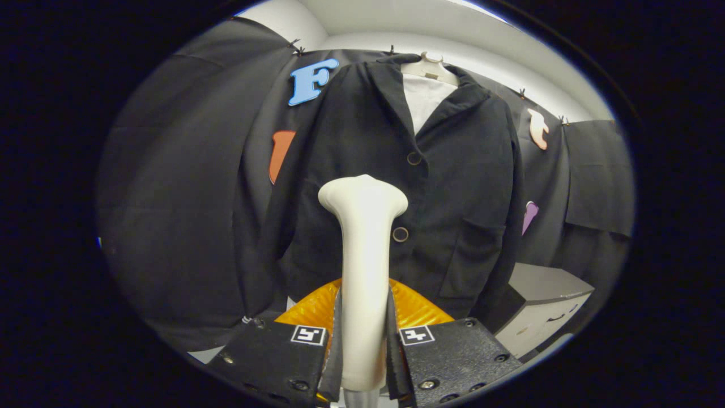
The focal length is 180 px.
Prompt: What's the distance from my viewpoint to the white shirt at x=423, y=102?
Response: 10.8 in.

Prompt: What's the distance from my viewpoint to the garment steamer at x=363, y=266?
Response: 4.5 in.

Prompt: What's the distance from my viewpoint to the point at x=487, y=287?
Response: 10.2 in.

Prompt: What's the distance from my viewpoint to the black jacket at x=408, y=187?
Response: 10.4 in.

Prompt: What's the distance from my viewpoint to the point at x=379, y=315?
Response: 3.6 in.

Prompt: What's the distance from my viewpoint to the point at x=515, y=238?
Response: 9.6 in.

